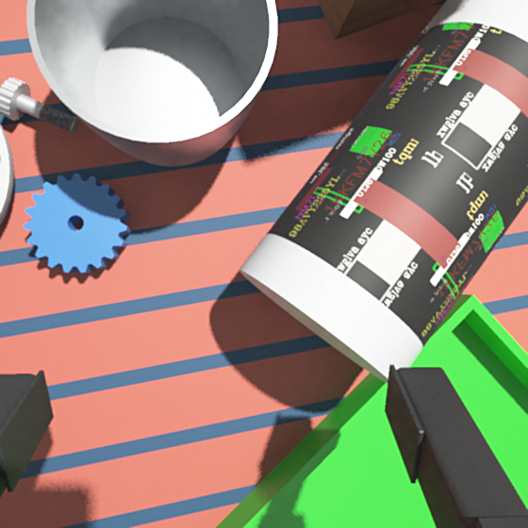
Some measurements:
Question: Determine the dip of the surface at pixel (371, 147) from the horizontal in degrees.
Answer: About 46 deg

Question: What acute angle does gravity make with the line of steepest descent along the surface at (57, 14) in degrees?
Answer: About 4 deg

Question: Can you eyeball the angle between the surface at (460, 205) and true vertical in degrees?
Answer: About 79 deg

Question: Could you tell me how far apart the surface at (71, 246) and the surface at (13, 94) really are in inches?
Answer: About 2.3 inches

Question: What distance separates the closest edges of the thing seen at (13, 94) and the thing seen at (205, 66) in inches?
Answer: About 0.2 inches

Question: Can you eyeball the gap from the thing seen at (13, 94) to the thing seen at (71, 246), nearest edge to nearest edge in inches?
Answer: About 0.6 inches

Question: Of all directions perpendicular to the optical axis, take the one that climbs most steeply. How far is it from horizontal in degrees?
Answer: About 6 deg

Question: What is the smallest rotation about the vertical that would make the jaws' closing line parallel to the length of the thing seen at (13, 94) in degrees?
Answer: About 24 deg

